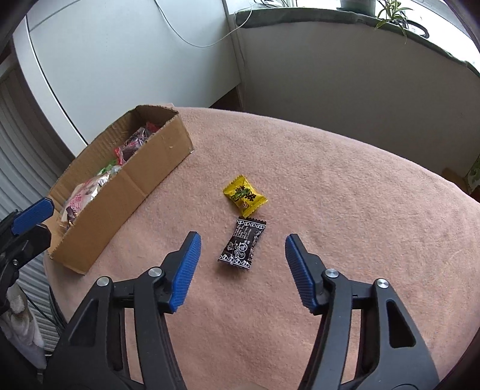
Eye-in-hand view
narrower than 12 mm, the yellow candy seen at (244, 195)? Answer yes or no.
no
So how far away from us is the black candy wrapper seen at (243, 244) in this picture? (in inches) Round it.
about 6 in
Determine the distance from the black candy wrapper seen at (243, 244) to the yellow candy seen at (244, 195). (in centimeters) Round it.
about 5 cm
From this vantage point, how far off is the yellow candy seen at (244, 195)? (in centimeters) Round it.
about 19 cm
